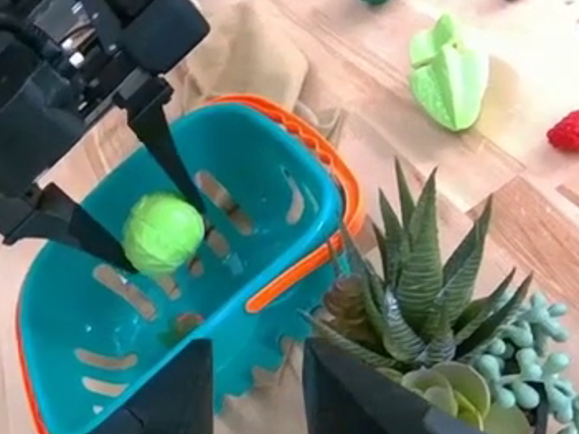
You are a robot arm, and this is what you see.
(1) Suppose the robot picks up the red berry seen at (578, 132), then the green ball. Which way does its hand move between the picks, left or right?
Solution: left
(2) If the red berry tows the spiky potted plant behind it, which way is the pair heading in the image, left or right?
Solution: right
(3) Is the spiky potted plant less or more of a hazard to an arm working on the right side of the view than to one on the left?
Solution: more
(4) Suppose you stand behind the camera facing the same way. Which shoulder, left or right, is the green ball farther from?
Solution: right
